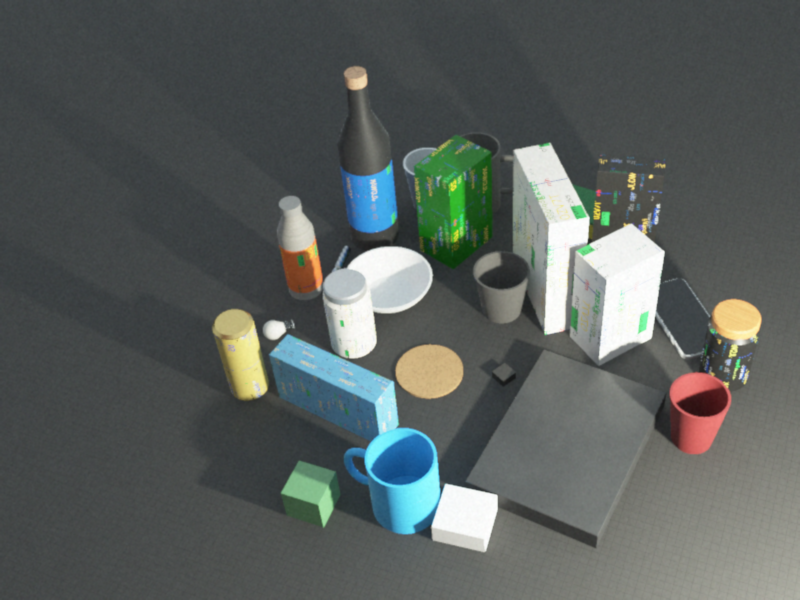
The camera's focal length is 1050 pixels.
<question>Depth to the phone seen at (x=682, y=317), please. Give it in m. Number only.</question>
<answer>1.48</answer>
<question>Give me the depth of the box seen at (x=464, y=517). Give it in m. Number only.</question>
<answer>1.25</answer>
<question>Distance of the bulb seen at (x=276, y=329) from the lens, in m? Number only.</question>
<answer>1.50</answer>
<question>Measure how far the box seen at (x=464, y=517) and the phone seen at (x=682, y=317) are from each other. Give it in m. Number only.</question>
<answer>0.46</answer>
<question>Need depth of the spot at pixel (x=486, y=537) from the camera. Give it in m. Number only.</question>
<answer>1.24</answer>
